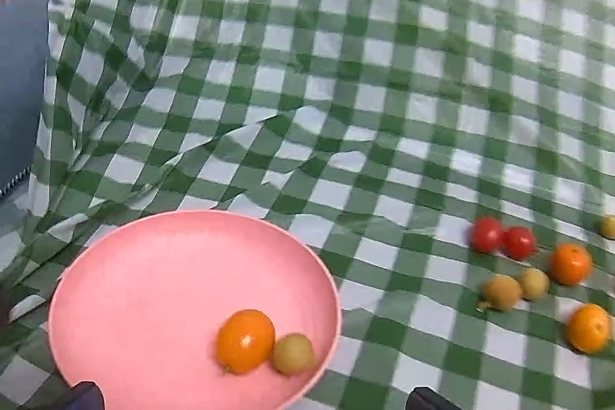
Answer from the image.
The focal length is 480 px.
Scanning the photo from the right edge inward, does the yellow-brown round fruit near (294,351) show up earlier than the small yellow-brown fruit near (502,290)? no
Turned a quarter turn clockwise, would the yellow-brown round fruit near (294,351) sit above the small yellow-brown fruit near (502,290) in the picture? yes
